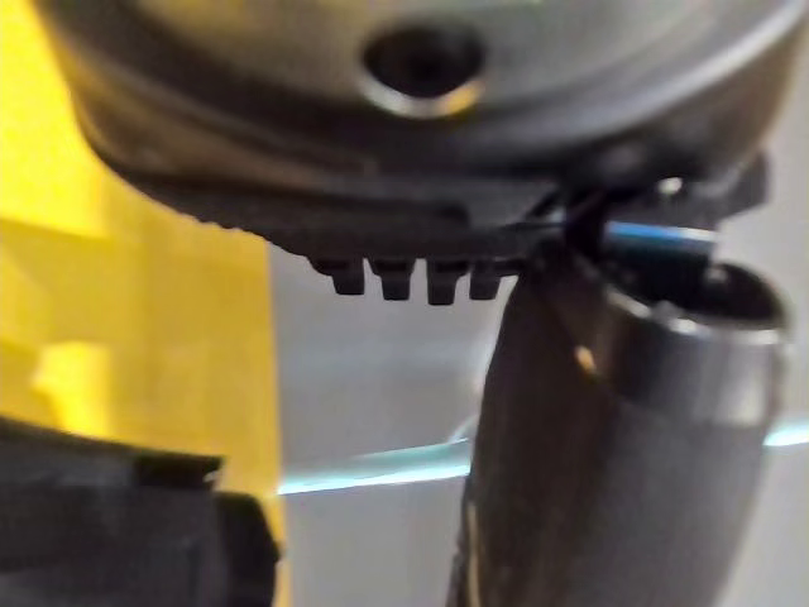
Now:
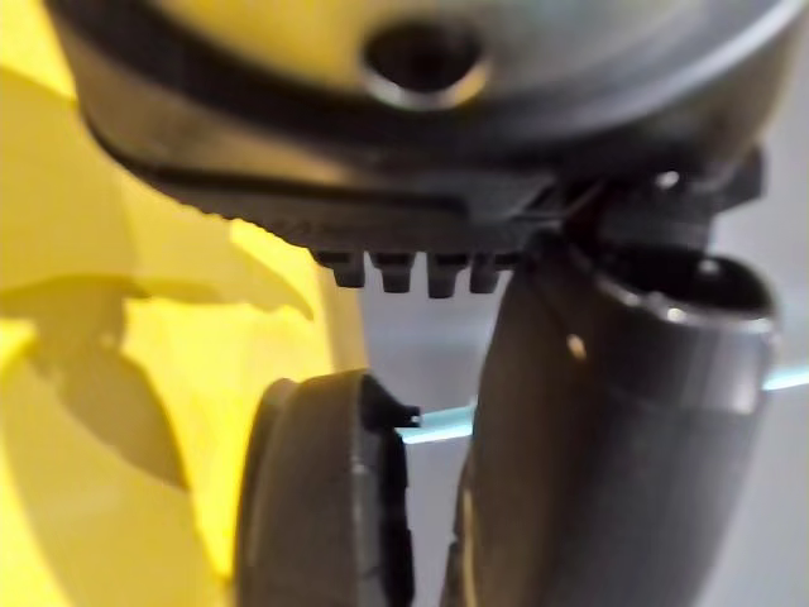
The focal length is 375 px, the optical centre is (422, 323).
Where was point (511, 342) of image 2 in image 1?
on the gripper
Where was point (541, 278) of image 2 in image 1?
on the gripper
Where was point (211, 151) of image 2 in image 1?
moved
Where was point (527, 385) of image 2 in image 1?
on the gripper
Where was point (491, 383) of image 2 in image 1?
on the gripper
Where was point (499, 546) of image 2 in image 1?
on the gripper
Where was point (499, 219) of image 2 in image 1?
on the gripper
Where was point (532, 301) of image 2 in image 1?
on the gripper
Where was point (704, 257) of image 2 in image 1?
on the gripper
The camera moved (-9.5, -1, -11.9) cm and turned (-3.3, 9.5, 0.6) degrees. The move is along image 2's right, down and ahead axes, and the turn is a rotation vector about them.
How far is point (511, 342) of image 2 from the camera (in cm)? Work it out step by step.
Same point in image 1: it moves with the camera, so can't triangulate
Estimated depth ≈ 6.5 cm
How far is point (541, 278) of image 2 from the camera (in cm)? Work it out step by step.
Same point in image 1: it moves with the camera, so can't triangulate
Estimated depth ≈ 5.9 cm
